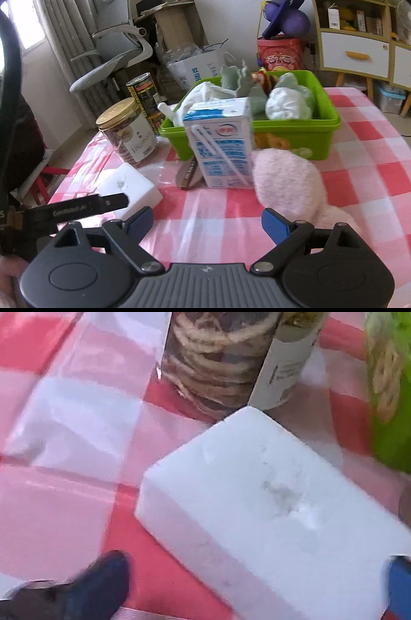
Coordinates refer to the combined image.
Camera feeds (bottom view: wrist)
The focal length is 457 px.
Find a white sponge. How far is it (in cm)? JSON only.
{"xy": [274, 515], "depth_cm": 16.6}
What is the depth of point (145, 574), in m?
0.172
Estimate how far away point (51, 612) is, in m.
0.082
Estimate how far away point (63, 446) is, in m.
0.200
